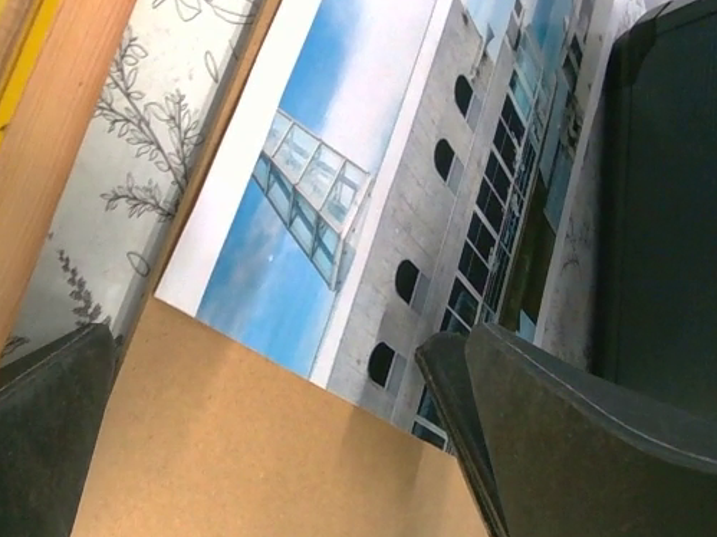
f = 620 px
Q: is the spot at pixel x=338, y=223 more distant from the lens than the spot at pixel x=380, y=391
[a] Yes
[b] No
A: b
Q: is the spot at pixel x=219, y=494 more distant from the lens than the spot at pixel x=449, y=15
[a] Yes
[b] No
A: b
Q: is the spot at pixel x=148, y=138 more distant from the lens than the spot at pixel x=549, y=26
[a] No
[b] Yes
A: a
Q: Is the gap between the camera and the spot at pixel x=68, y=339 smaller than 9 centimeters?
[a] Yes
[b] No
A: b
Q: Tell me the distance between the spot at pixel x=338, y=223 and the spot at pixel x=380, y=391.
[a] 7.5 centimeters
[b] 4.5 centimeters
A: a
